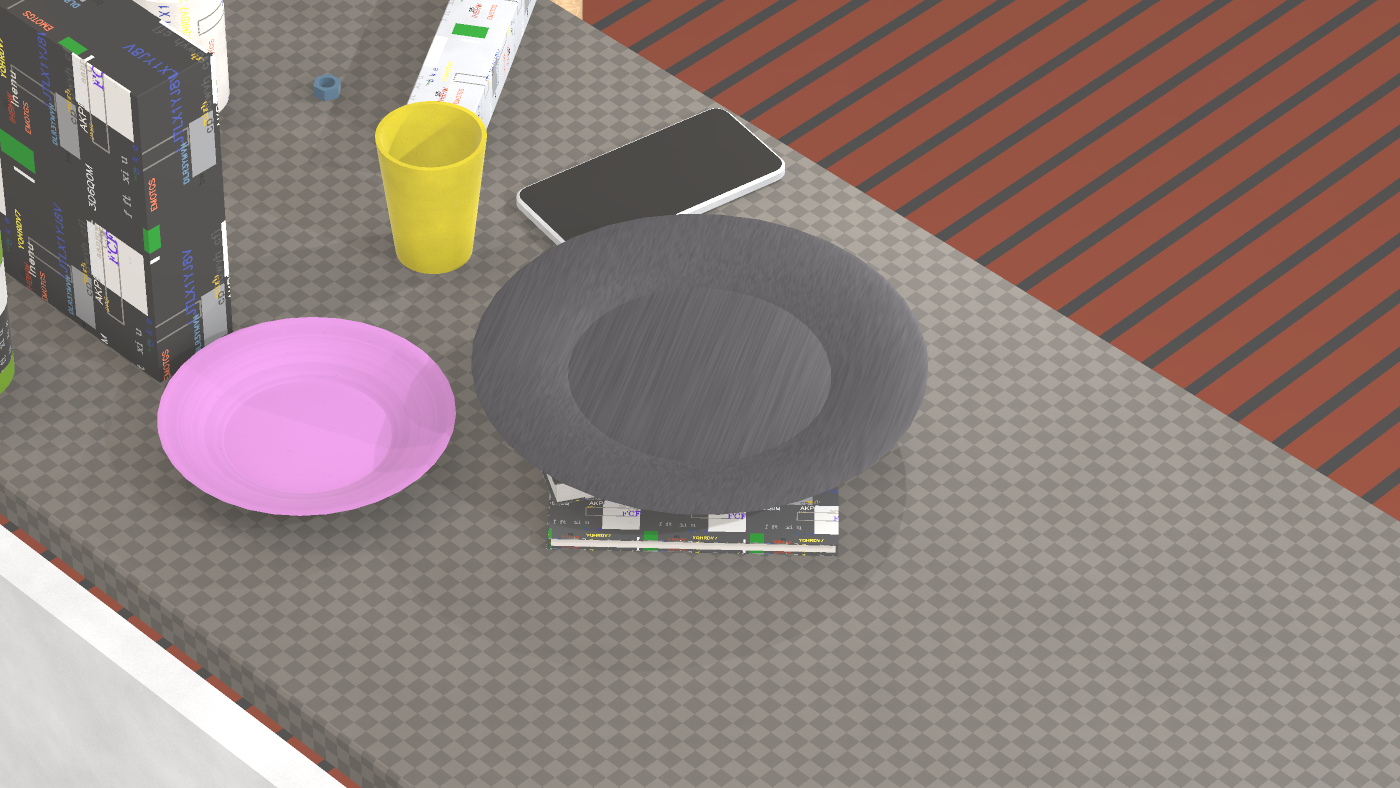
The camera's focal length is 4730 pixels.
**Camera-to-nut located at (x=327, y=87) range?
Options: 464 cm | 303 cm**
303 cm

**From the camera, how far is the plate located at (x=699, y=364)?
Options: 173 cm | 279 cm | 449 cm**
279 cm

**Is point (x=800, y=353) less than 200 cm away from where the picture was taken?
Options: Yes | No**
No

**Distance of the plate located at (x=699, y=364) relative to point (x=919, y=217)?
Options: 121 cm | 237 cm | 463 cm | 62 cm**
121 cm

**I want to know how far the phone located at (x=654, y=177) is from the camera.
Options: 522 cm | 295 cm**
295 cm

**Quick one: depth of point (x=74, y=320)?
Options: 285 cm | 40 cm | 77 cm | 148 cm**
285 cm

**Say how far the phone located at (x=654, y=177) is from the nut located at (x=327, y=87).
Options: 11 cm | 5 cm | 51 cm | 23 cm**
23 cm

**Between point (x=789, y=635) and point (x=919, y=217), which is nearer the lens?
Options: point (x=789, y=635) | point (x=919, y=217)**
point (x=789, y=635)

